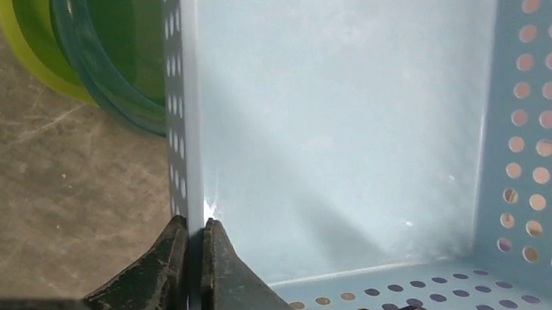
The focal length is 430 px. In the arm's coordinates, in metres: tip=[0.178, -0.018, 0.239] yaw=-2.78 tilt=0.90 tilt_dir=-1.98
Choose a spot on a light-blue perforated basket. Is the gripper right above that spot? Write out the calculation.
Light-blue perforated basket: pixel (405, 67)
Going straight down, the gripper lands at: (0, 127)
Error right in the image ≈ 0.162 m
Error up in the image ≈ 0.049 m
Image right, in the arm's axes = (cos(yaw), sin(yaw)) = (cos(-2.78), sin(-2.78)) = (-0.935, -0.354)
Image up, in the arm's axes = (-sin(yaw), cos(yaw)) = (0.354, -0.935)
Move = error right * image right + error up * image up = 0.162 * (-0.935, -0.354) + 0.049 * (0.354, -0.935) = (-0.134, -0.103) m
Goal = tip + move = (0.178, -0.018) + (-0.134, -0.103) = (0.044, -0.121) m
Length of the move = sqrt((-0.134)^2 + (-0.103)^2) = 0.169 m
Lined up (within 0.02 m)? 0.169 >= 0.02, so no
